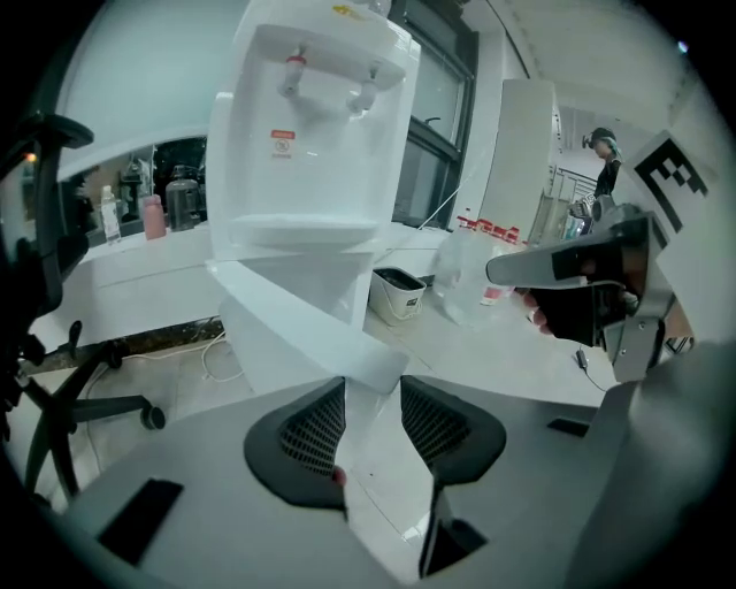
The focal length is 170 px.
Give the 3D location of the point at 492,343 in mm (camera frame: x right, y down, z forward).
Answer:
(608, 243, 733)

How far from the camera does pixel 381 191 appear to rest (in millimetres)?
277

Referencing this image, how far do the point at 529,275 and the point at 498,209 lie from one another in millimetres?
1410

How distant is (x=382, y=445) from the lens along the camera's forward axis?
0.345 m

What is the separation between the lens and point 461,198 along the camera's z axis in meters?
1.230

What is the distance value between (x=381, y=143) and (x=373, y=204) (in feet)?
0.357

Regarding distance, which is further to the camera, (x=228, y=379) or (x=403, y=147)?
(x=228, y=379)

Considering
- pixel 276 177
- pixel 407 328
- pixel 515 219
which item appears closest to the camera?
pixel 276 177

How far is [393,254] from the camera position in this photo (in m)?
0.852

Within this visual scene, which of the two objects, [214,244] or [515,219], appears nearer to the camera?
[214,244]

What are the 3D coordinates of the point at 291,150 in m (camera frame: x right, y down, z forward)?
(-0.110, -0.206, 0.194)

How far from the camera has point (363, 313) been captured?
0.452 meters

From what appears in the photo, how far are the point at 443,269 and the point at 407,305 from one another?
0.486 metres

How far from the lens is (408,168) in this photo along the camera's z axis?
1.229 metres

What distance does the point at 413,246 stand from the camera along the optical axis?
90.8 cm

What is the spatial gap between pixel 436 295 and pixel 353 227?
933mm

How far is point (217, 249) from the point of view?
188mm
